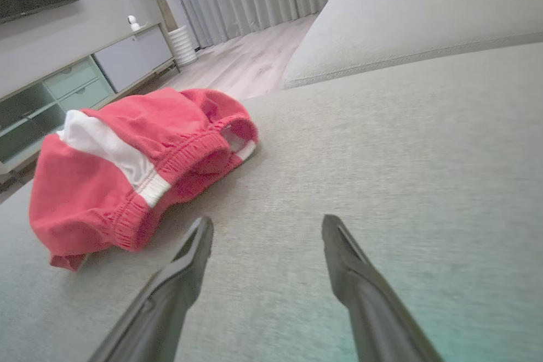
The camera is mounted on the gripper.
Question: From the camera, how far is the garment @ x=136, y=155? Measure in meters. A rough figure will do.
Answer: 0.18

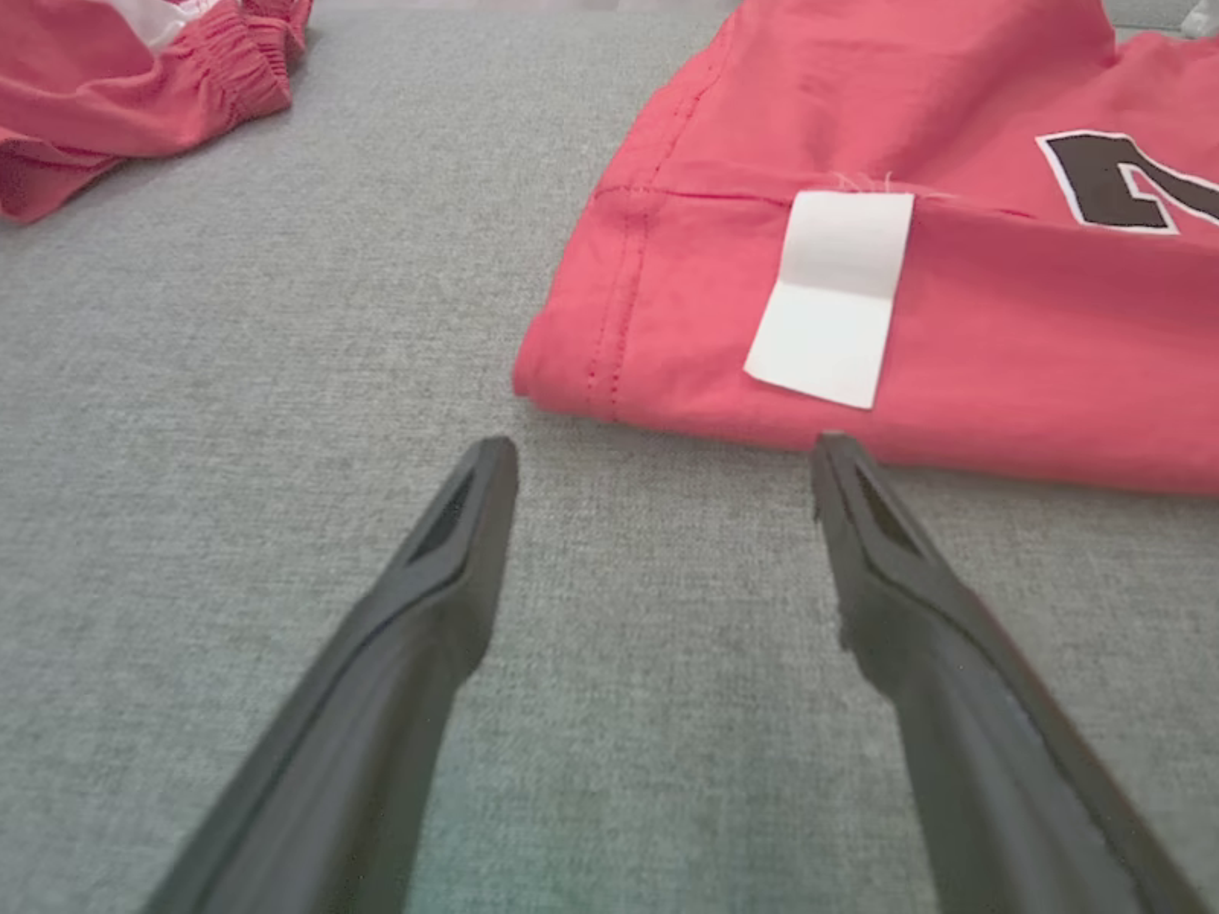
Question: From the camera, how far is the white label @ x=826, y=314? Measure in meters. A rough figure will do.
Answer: 0.16

